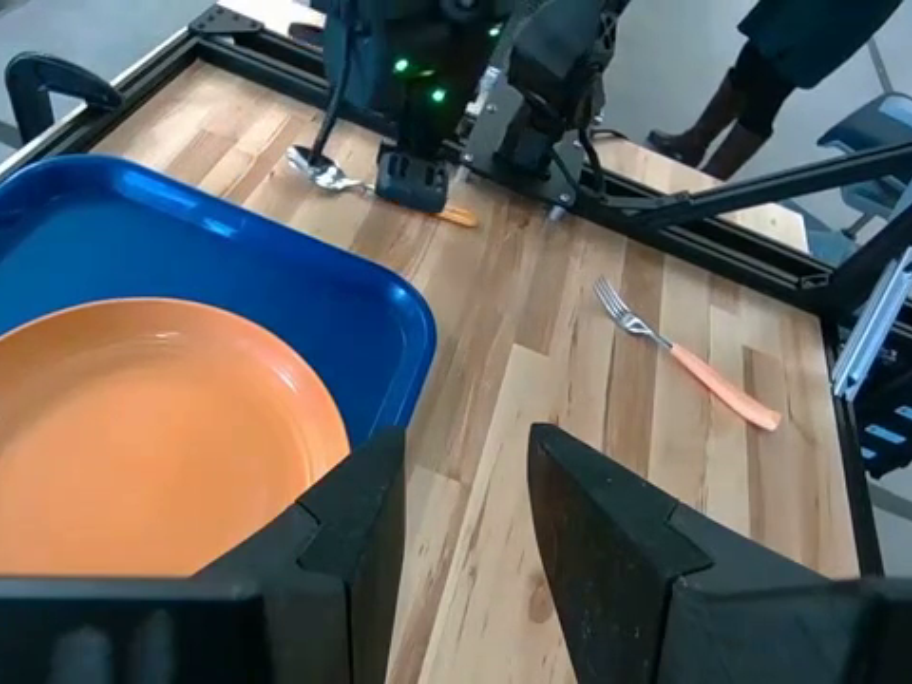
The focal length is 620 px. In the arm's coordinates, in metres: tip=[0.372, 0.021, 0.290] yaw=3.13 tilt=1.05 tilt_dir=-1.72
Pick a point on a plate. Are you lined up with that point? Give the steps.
Plate: at (92, 447)
Spot straight below the gripper: below the picture
Gap right in the picture ≈ -0.155 m
Gap up in the picture ≈ 0.140 m
Picture right, in the arm's axes = (cos(yaw), sin(yaw)) = (cos(3.13), sin(3.13)) = (-1.000, 0.012)
Picture up, in the arm's axes = (-sin(yaw), cos(yaw)) = (-0.012, -1.000)
Move = gap right × picture right + gap up × picture up = -0.155 × (-1.000, 0.012) + 0.140 × (-0.012, -1.000) = (0.153, -0.142) m
Target = tip + move = (0.372, 0.021) + (0.153, -0.142) = (0.525, -0.121) m
Length of the move = √(0.153² + (-0.142)²) = 0.209 m
Lined up (within 0.02 m)? 0.209 ≥ 0.02, so no
